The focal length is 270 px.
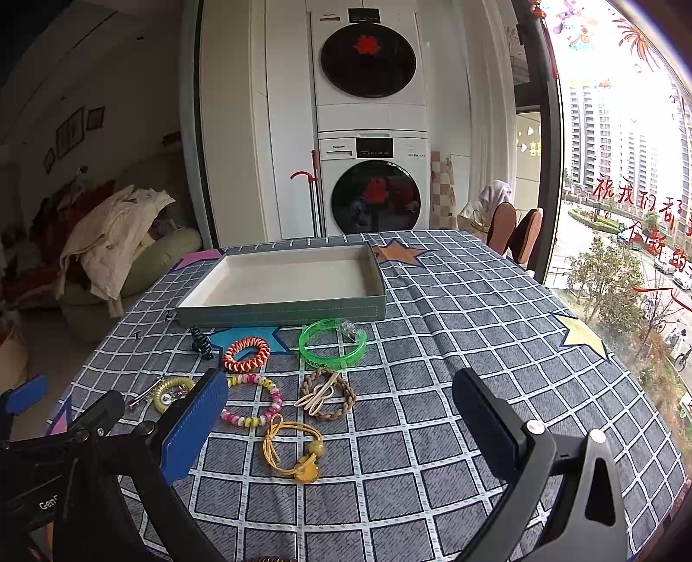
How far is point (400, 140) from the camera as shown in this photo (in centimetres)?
121.1

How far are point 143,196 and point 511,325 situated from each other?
1.617m

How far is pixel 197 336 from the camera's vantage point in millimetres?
281

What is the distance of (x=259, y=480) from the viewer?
15.9 centimetres

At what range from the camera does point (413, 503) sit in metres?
0.137

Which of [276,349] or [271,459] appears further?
[276,349]

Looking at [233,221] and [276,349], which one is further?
[233,221]

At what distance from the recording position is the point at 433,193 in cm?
140.1

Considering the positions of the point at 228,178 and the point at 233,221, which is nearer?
the point at 228,178

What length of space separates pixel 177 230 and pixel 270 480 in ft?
4.405

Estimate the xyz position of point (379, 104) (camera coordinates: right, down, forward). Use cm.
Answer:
(21.4, -99.2, 111.4)

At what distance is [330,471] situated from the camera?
168mm

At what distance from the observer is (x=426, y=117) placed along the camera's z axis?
113.4 cm

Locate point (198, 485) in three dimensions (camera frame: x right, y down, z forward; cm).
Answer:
(-11.1, 15.0, 14.8)

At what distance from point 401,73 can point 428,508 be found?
159.2cm

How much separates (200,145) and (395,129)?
0.986 metres

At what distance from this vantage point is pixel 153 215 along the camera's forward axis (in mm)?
1024

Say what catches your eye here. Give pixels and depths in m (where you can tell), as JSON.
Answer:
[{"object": "empty grey tray", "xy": [281, 312], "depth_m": 0.323}, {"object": "green bangle", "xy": [332, 343]}, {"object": "yellow coil tie", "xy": [172, 394]}, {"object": "orange coil tie", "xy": [247, 353]}, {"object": "brown braided band", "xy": [327, 394]}, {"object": "pink-yellow bead bracelet", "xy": [253, 400]}]
